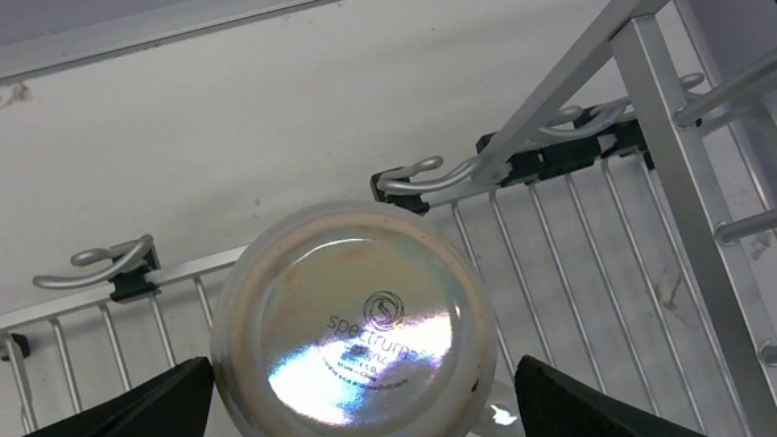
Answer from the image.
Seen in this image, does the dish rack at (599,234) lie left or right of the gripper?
right
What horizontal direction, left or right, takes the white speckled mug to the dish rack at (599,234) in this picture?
right
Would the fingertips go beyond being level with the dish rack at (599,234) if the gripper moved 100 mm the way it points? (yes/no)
no
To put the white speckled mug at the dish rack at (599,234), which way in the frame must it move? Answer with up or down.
up
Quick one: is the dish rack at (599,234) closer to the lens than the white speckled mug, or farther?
farther
